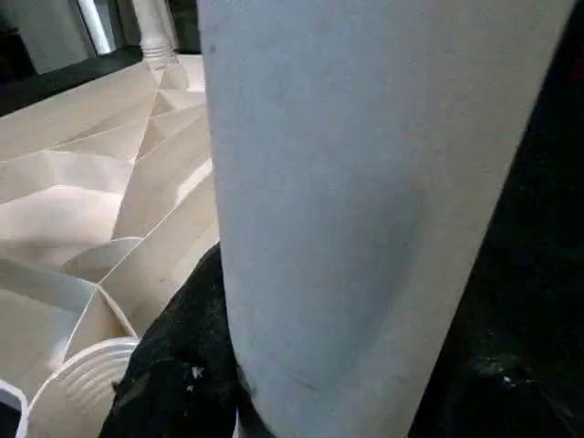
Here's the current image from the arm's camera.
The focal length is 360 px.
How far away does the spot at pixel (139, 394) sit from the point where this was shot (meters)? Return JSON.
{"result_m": 0.060}

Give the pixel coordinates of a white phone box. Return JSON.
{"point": null}

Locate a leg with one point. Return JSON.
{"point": [365, 202]}

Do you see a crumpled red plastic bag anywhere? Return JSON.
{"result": false}

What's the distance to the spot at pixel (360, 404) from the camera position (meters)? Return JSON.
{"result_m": 0.069}

